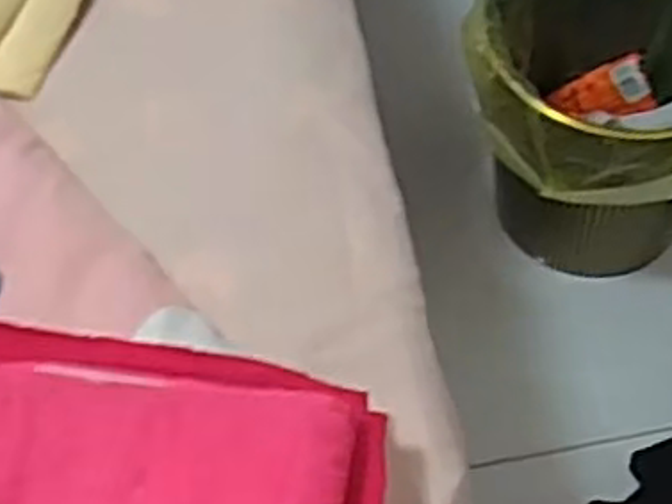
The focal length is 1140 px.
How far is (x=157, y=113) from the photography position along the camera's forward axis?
0.698 meters

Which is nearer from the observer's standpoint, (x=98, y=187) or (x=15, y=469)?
(x=15, y=469)

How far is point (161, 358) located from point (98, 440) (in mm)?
58

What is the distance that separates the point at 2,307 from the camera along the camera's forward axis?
600mm

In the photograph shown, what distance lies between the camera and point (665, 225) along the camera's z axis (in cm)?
113.7

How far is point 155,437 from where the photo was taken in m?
0.518

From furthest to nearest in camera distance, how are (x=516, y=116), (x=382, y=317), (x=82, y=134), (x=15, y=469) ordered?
(x=516, y=116)
(x=82, y=134)
(x=382, y=317)
(x=15, y=469)

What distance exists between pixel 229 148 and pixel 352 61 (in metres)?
0.098

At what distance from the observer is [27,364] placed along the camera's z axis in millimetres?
560

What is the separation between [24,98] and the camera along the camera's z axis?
2.320ft

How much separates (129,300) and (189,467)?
0.414ft

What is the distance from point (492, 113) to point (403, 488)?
0.509 m

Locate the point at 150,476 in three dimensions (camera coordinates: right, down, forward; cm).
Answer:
(-8.1, 9.9, 50.9)

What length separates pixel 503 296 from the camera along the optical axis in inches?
47.85

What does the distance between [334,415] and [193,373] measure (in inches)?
3.08

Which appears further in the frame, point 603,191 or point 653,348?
point 653,348

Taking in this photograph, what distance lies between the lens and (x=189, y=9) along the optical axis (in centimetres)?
73.8

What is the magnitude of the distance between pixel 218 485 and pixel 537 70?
0.780 m

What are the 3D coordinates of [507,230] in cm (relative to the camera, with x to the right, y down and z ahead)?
(18.1, -2.3, 120.0)

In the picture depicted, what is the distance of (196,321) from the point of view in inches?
23.75

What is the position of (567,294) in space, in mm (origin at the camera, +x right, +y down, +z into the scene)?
(245, 45, 1192)

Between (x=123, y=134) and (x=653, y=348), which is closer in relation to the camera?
(x=123, y=134)

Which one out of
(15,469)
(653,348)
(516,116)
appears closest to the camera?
(15,469)
